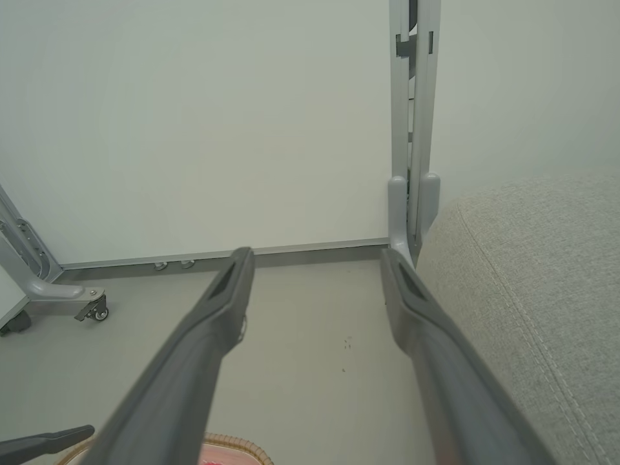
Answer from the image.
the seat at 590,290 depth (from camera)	22.8 cm
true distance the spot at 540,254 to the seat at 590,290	5.0 cm
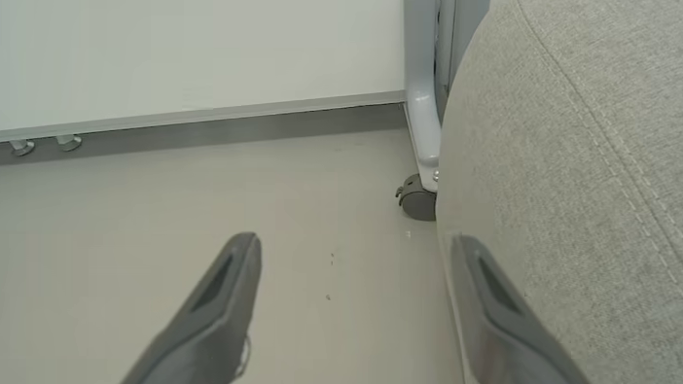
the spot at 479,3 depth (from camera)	60.9 cm
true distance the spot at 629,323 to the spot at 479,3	53.4 cm
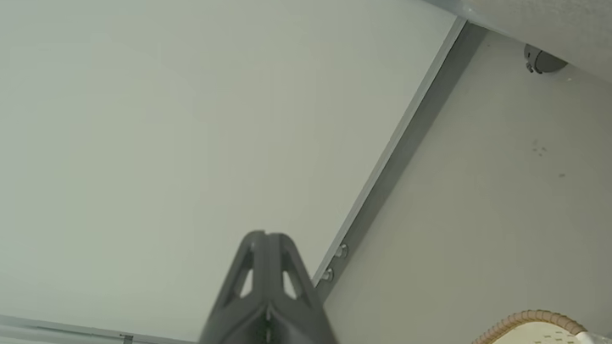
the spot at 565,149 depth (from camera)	59.9 cm
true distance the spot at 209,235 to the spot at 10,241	42.6 cm
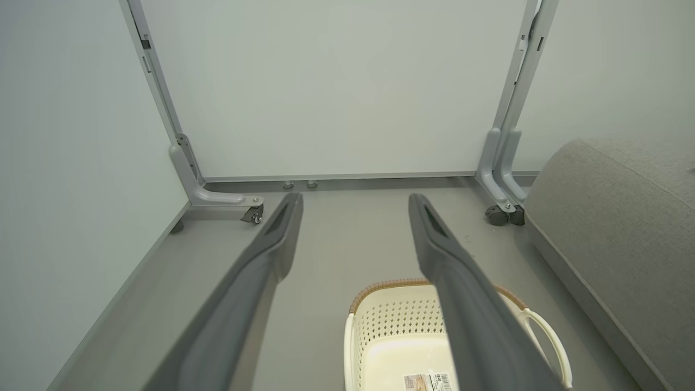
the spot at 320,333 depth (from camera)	54.7 cm
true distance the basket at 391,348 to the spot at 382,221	37.1 cm
